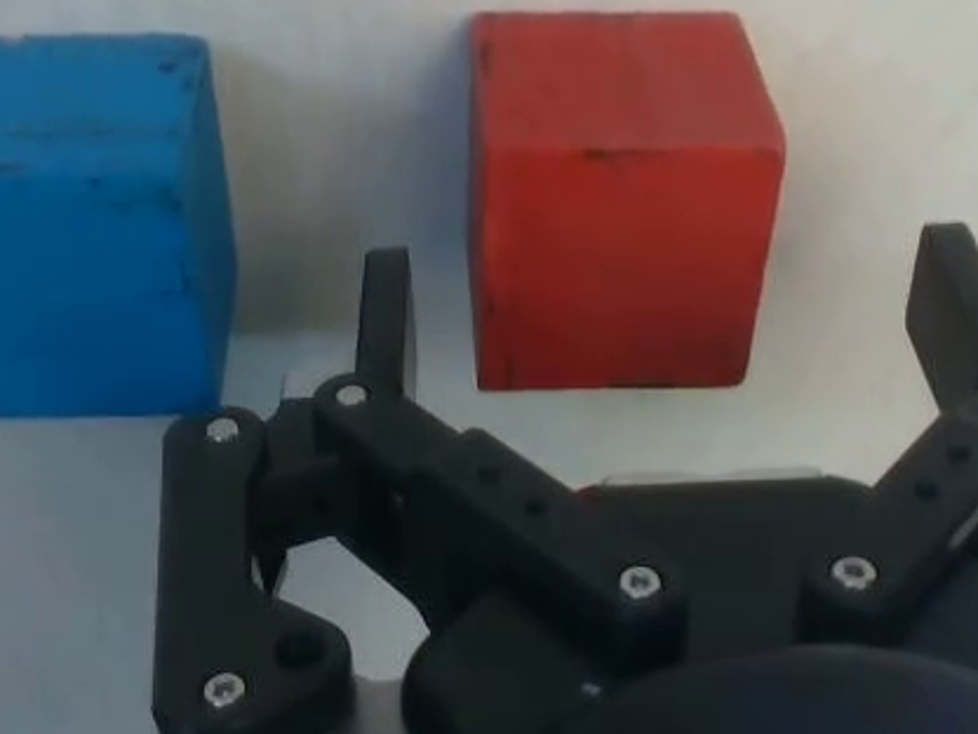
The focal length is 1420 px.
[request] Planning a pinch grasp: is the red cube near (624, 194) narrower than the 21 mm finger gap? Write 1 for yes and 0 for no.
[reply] 0
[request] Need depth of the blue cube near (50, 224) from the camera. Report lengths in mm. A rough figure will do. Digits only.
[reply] 227
